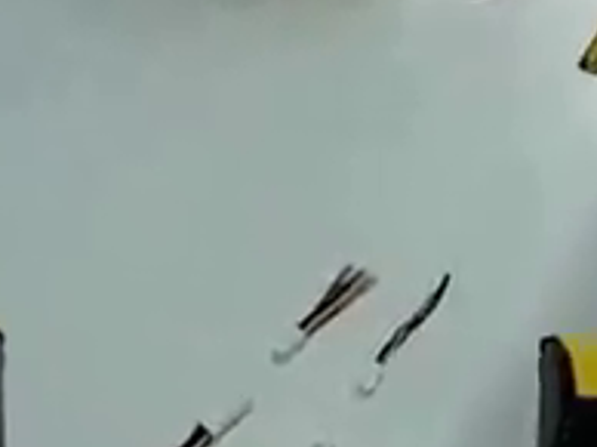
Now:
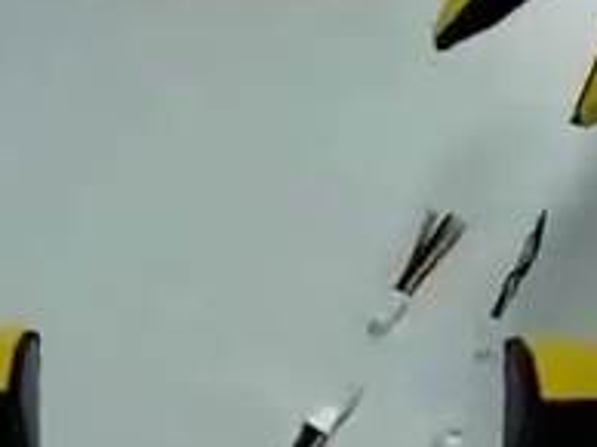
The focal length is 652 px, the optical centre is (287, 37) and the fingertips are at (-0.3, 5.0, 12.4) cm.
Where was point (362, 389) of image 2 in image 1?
[252, 404]
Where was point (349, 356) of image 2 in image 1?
[251, 375]
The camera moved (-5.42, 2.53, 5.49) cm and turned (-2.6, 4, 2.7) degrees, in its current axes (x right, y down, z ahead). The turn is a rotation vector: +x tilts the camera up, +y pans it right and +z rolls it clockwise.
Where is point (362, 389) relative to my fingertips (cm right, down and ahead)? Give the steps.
Match in image 1: (252, 404)
Lens distortion: too large to triangulate
Estimated depth ≈ 21.8 cm
Right of the camera ≈ 2.8 cm
Down from the camera ≈ 13.1 cm
Offset = (right, down, depth) - fingertips = (2.8, 13.1, 21.8) - (-0.3, 5.0, 12.4) = (3.1, 8.1, 9.4) cm
If I closed now, would that point be between the fingertips? no
